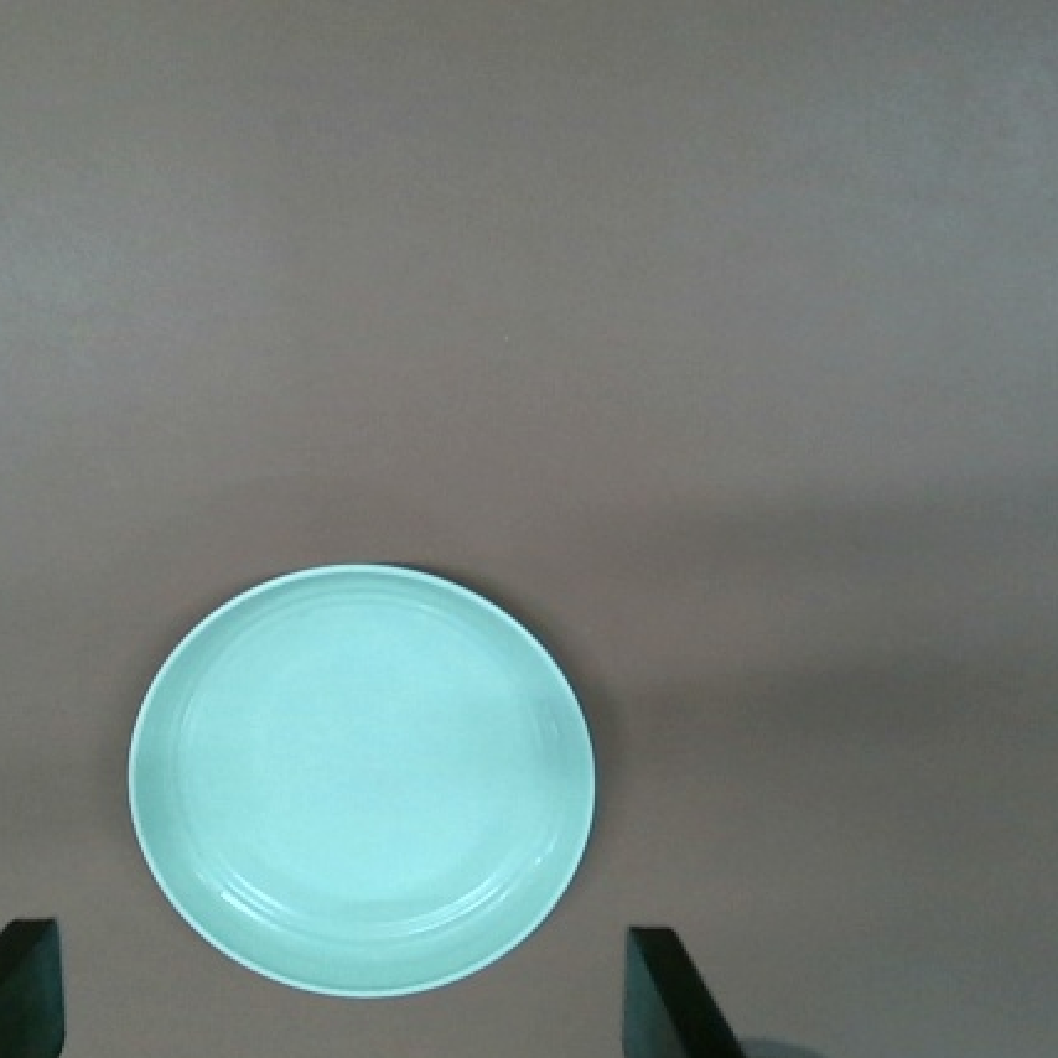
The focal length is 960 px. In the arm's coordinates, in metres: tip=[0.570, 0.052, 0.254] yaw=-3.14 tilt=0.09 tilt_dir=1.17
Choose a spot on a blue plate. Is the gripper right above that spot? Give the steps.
Blue plate: pixel (362, 779)
Where the gripper would land: (405, 618)
Offset right in the image ≈ -0.020 m
Offset up in the image ≈ -0.074 m
Image right, in the arm's axes = (cos(yaw), sin(yaw)) = (cos(-3.14), sin(-3.14)) = (-1.000, -0.002)
Image up, in the arm's axes = (-sin(yaw), cos(yaw)) = (0.002, -1.000)
Move = offset right · image right + offset up · image up = -0.020 · (-1.000, -0.002) + (-0.074) · (0.002, -1.000) = (0.020, 0.074) m
New position = tip + move = (0.570, 0.052) + (0.020, 0.074) = (0.590, 0.126) m
Distance to move = √(0.020² + 0.074²) = 0.077 m
Lined up (within 0.02 m)? 0.077 ≥ 0.02, so no
